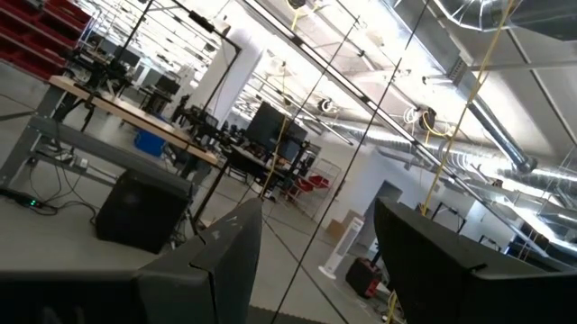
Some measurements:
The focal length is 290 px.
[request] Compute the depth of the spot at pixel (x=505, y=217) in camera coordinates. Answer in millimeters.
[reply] 4301 mm.
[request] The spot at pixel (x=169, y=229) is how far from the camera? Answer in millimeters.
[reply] The camera is 2147 mm from the spot at pixel (x=169, y=229).
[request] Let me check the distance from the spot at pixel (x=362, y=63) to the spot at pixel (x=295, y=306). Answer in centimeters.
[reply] Somewhere around 294.5 cm.
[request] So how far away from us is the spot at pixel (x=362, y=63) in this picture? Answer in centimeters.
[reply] The camera is 373.6 cm from the spot at pixel (x=362, y=63).
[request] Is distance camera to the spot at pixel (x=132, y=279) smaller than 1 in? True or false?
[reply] false
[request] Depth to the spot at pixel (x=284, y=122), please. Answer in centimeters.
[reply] The camera is 275.9 cm from the spot at pixel (x=284, y=122).
